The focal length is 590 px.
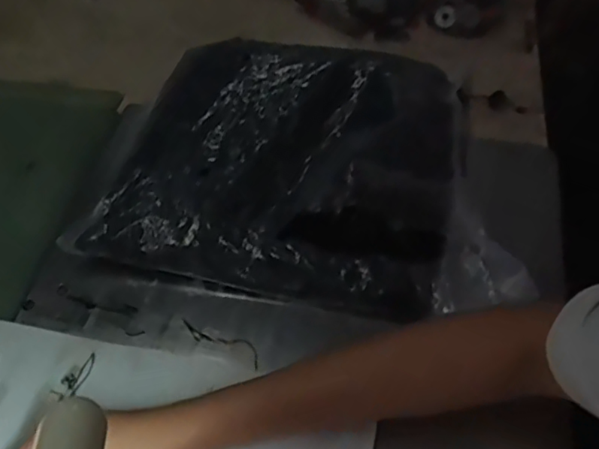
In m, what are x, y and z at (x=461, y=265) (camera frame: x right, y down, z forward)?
(0.118, 0.030, 0.429)

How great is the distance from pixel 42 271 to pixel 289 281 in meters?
0.21

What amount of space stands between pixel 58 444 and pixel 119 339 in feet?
0.81

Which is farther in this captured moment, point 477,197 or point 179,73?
point 179,73

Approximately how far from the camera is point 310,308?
1.465 feet

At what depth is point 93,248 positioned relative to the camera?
456 mm

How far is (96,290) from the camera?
462 mm

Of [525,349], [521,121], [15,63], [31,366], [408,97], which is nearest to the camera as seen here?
[525,349]

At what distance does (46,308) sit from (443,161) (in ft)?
1.12

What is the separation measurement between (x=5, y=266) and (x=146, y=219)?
5.15 inches

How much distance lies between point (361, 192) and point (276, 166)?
88 millimetres

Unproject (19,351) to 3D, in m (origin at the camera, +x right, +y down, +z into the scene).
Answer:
(-0.210, 0.095, 0.428)

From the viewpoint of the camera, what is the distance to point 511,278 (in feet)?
1.39

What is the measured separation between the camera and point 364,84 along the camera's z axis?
1.719 ft

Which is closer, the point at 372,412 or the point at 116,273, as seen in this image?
the point at 372,412

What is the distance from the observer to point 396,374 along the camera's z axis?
0.37m

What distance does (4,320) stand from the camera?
0.45 meters

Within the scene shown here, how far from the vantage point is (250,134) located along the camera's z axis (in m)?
0.50

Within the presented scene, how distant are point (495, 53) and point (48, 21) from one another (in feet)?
1.66

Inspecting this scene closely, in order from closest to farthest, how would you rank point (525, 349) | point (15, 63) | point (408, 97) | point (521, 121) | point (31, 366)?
point (525, 349) < point (31, 366) < point (408, 97) < point (521, 121) < point (15, 63)

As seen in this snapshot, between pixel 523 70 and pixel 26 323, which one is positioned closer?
pixel 26 323

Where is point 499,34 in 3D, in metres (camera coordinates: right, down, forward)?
(0.213, -0.202, 0.649)

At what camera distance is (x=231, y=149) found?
49.0cm
